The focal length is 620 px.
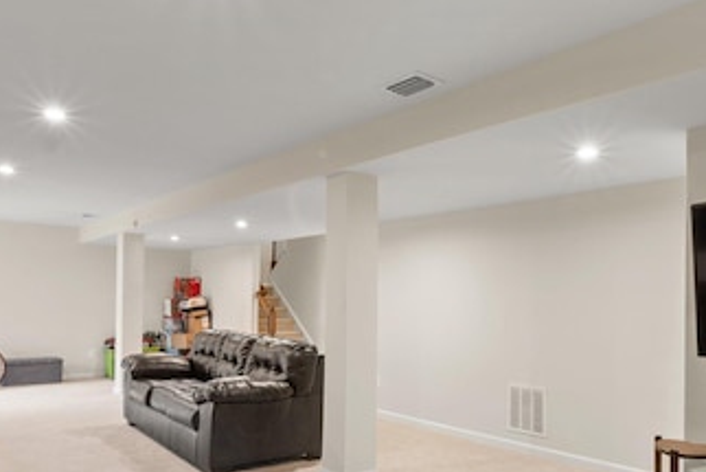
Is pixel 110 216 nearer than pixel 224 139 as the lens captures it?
No

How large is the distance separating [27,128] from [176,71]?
5.70 ft

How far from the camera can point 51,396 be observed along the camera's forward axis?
8.37 meters

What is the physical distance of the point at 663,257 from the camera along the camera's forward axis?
14.4 ft

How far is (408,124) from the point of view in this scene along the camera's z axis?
3820 millimetres

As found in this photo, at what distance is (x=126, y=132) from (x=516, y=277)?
3.38 meters

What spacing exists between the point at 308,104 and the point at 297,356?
2.12 metres

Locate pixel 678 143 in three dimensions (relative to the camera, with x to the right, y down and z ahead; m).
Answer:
(1.85, -0.51, 3.48)

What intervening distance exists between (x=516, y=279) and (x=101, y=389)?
6.38 meters

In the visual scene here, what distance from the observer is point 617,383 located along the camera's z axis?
457 centimetres

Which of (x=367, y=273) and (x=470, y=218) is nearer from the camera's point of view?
(x=367, y=273)

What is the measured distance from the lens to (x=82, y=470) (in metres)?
4.67

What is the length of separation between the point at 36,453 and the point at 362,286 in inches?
124

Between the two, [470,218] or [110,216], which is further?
[110,216]

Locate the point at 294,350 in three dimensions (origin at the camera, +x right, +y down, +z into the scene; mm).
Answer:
(-468, 954, 5089)

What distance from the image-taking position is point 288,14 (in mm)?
2726

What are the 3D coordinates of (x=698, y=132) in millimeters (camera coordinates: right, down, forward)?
(1800, -527, 3194)

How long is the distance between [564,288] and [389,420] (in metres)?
2.70

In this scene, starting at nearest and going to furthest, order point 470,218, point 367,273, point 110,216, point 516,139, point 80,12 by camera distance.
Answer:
point 80,12 < point 516,139 < point 367,273 < point 470,218 < point 110,216

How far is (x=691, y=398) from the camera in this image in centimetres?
308

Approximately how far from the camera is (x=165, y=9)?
2.74m

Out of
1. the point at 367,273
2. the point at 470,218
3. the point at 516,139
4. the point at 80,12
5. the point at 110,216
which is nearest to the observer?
the point at 80,12

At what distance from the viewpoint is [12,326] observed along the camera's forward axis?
9.72 metres
